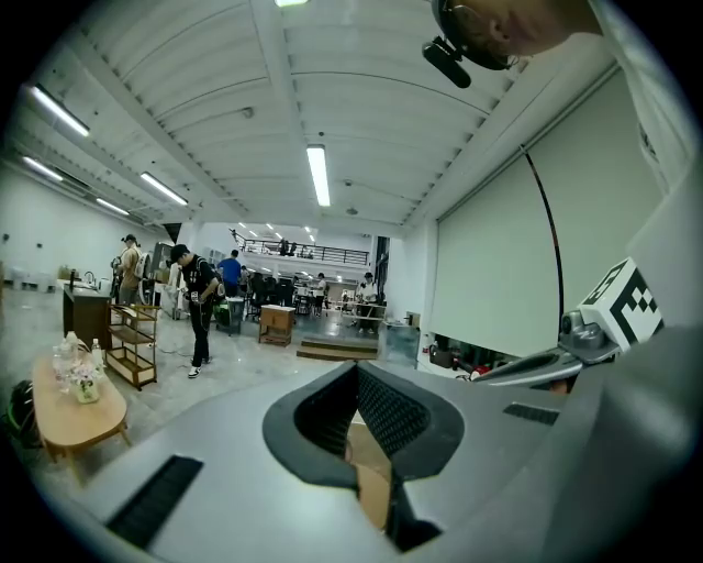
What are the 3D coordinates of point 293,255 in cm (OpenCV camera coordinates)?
(-172.7, -72.1, 471.3)

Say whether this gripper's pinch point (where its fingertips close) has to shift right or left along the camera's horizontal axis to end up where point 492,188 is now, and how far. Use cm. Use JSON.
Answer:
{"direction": "right", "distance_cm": 149.8}

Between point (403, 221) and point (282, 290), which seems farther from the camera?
point (282, 290)

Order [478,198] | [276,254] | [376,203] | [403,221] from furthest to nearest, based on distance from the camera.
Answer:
[276,254] → [403,221] → [376,203] → [478,198]

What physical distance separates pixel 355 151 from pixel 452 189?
4.190 ft

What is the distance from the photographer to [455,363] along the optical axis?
1.621 meters

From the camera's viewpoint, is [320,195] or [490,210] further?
[320,195]

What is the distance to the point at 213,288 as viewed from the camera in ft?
5.020

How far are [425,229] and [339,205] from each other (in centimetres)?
161.3

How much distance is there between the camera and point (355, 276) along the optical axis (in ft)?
15.475

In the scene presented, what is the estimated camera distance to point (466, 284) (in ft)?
5.673

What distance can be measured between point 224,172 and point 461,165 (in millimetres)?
3322

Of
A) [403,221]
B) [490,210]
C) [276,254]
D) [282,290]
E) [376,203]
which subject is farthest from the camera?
[276,254]

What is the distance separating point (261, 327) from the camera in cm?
296.3

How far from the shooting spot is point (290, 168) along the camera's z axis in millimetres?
2047

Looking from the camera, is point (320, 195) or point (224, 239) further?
point (224, 239)

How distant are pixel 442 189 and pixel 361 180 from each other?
1139mm

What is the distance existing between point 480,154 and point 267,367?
3.519 metres

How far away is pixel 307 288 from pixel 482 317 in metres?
4.062

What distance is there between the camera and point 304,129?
54.87 inches

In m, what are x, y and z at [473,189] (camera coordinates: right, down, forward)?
(1.469, -1.095, 1.600)

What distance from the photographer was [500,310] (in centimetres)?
122.0

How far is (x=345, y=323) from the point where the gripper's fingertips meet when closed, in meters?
4.730

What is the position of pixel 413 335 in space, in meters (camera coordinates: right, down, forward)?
(0.888, 0.814, 2.271)

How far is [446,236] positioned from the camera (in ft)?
7.277

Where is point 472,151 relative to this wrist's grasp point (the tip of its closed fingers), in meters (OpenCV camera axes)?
(1.228, -1.380, 1.115)

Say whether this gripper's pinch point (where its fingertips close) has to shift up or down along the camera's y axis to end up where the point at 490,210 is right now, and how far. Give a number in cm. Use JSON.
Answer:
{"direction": "up", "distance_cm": 79.5}
